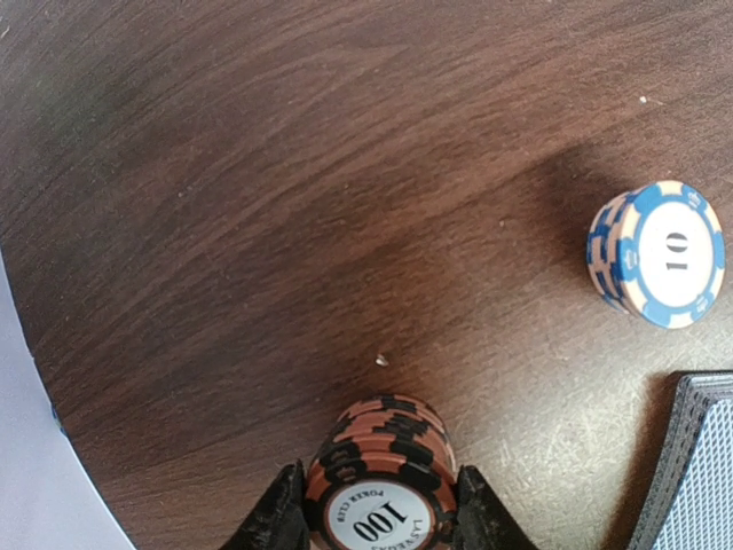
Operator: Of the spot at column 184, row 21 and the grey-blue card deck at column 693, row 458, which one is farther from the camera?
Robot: Looks like the spot at column 184, row 21.
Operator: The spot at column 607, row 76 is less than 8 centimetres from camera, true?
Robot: no
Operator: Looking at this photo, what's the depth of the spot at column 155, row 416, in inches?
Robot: 4.9 inches, roughly.
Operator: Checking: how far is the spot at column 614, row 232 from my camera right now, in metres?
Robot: Looks like 0.087 metres.
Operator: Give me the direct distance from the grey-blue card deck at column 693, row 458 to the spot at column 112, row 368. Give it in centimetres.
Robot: Looks like 21.4 centimetres.
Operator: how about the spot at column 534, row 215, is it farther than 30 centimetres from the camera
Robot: no
